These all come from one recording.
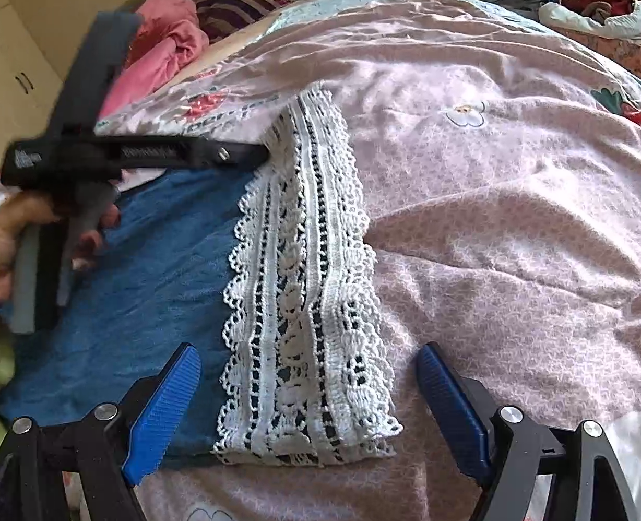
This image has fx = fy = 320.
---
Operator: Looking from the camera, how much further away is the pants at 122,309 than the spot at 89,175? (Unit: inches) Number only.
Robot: 1.5
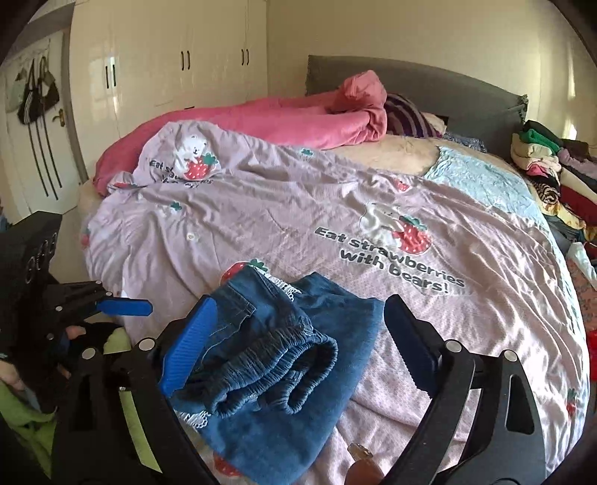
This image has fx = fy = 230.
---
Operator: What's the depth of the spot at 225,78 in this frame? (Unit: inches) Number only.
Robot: 79.8
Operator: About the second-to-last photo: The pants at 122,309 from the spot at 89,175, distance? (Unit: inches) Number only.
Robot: 3.3
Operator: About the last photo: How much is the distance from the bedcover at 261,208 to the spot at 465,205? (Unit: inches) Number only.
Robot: 19.7
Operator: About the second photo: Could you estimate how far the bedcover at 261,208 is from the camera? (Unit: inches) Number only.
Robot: 17.7
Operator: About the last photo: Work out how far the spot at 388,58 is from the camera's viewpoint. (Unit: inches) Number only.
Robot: 60.9
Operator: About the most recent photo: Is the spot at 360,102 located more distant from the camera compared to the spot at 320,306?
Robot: Yep
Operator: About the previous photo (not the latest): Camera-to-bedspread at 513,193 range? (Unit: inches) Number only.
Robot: 4.9
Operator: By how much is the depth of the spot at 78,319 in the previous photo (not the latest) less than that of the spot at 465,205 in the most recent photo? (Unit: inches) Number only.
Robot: 11.5
